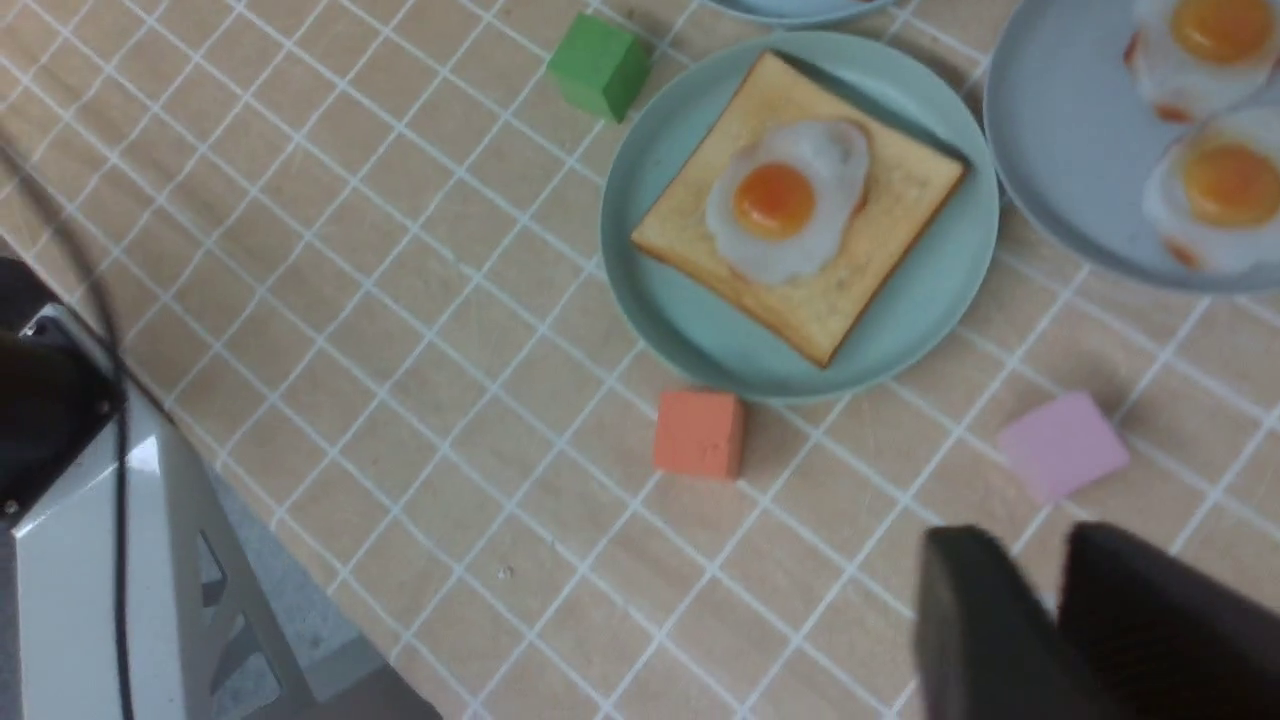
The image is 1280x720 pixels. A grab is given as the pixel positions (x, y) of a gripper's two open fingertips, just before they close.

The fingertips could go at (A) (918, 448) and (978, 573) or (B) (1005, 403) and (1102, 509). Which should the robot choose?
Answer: B

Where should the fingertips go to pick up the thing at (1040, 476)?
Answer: [[992, 487], [1117, 419]]

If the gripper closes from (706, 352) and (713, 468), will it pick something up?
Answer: No

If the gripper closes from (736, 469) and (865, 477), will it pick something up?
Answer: No

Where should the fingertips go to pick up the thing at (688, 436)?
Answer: [[644, 436], [766, 446]]

